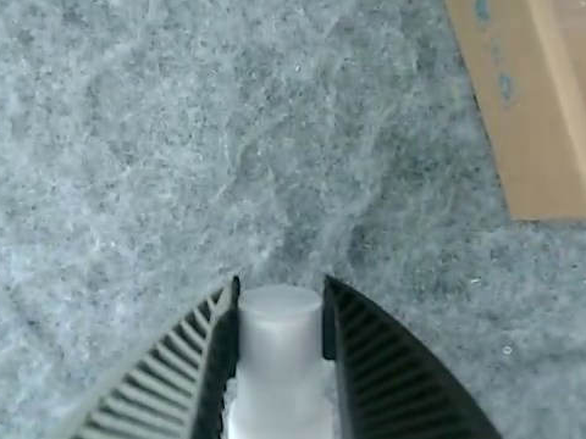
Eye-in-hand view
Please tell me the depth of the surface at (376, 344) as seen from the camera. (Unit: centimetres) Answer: ~10.9 cm.
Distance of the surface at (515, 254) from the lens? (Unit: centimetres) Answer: ~16.4 cm.
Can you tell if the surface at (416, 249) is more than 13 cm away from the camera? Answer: Yes.
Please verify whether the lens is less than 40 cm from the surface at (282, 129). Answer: Yes.
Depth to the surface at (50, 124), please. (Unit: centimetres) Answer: ~17.4 cm.
